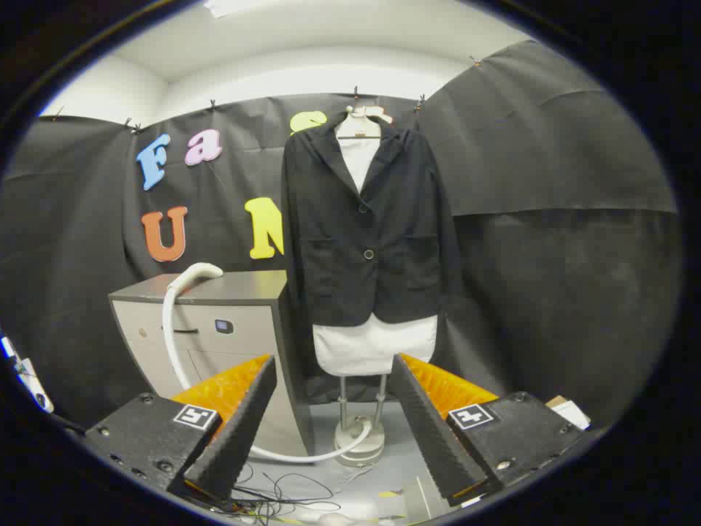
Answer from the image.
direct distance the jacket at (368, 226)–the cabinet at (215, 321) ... 438 mm
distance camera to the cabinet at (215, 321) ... 447 mm
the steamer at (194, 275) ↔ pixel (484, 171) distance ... 1011 mm
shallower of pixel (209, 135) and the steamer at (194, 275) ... the steamer at (194, 275)
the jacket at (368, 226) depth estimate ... 557 mm
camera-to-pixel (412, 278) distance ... 560 mm
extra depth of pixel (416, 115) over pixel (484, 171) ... 371 mm
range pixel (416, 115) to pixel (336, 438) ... 1860 mm
